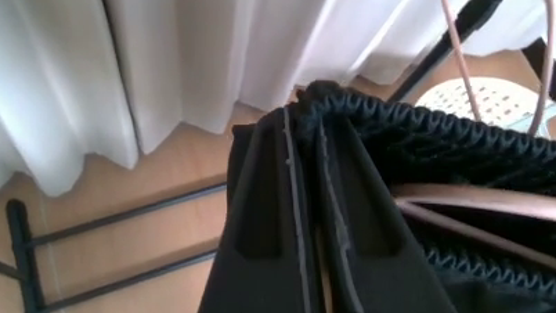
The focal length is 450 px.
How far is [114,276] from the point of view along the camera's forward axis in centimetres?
110.8

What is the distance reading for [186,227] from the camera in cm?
118.9

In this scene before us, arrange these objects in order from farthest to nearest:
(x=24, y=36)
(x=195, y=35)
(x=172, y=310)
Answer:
1. (x=172, y=310)
2. (x=195, y=35)
3. (x=24, y=36)

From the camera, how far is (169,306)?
111.4cm

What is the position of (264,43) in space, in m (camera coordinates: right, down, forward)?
(-0.031, -0.253, 0.998)

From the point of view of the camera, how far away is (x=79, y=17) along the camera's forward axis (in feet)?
2.152

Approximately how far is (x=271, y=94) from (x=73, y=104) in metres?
0.516

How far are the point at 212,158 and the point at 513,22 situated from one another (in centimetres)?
100.3

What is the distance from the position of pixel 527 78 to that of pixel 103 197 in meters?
1.454

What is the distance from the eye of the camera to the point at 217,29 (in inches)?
33.77

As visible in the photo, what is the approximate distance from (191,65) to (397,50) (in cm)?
59.8

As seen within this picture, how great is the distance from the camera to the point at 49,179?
3.393 ft

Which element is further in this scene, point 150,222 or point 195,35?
point 150,222

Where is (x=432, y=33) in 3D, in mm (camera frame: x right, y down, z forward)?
(410, -327, 1194)

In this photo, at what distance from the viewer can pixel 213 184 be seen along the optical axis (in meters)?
1.244

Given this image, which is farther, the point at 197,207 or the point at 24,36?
the point at 197,207

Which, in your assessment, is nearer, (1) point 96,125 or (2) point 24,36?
(2) point 24,36

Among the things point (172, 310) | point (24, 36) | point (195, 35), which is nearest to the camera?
point (24, 36)

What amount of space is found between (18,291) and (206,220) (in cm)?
47.8

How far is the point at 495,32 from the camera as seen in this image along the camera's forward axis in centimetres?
140.1

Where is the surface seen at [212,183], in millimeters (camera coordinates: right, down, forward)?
(-184, 74, 1245)

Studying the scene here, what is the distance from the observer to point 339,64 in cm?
118.7

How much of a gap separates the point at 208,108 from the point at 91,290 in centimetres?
52.9
